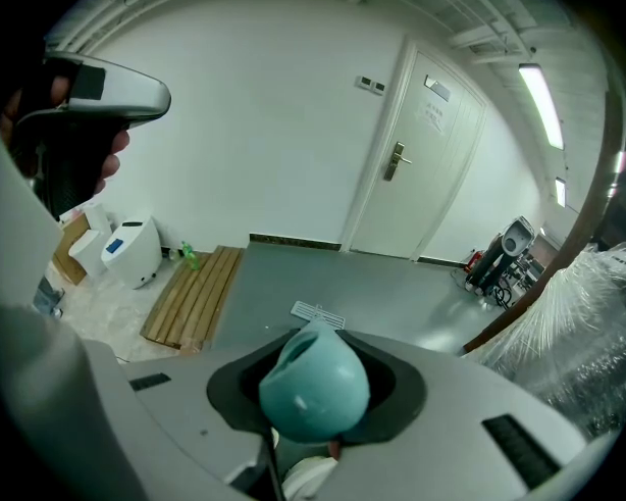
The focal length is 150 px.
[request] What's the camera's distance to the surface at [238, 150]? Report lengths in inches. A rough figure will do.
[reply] 43
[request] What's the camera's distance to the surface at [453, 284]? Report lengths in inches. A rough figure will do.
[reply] 70
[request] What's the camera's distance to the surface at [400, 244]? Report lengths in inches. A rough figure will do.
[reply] 72
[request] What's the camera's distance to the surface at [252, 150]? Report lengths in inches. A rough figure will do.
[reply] 44
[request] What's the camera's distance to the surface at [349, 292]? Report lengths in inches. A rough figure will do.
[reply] 53
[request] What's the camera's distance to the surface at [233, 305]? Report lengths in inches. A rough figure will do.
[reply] 40
